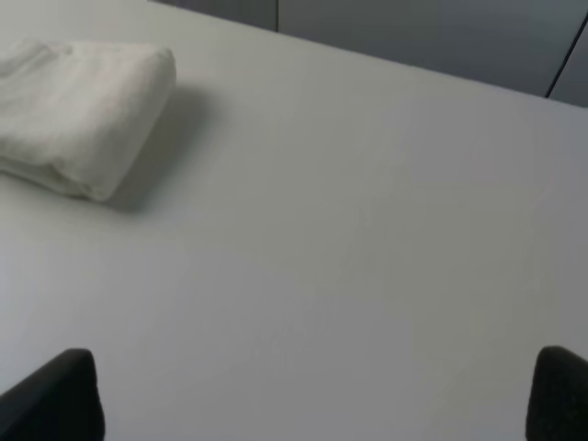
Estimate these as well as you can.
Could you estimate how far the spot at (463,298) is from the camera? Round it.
Roughly 46 cm.
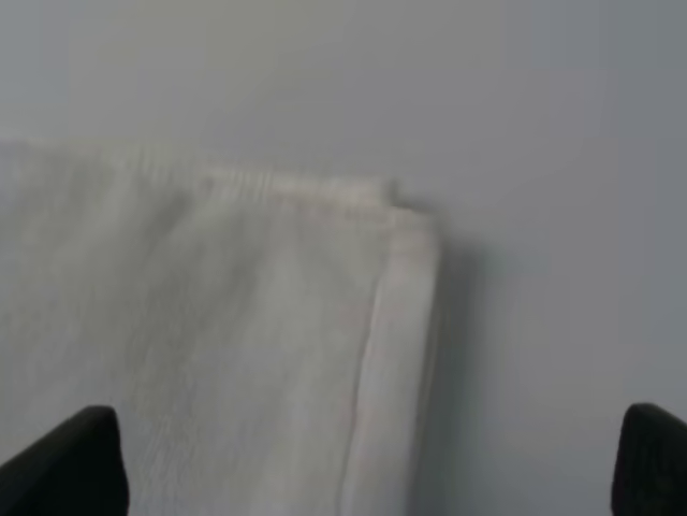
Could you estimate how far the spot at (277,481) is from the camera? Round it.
Roughly 19 cm.
